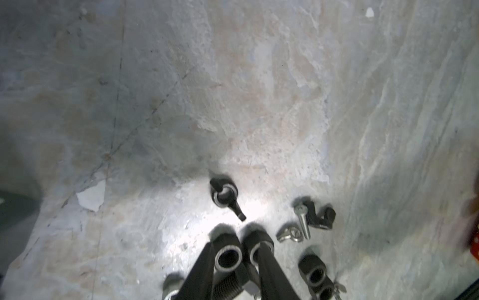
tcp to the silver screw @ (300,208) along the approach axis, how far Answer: about 5.4 cm
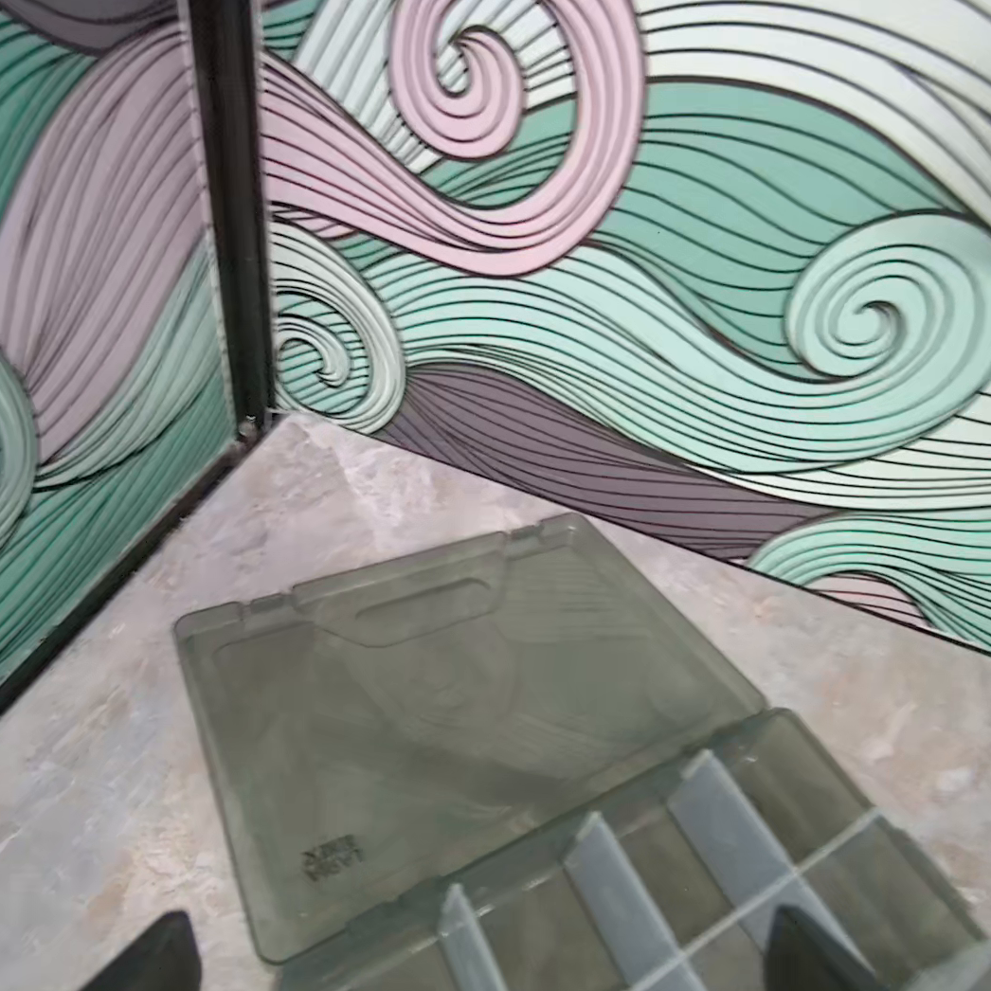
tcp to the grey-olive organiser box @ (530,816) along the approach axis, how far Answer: about 17.9 cm
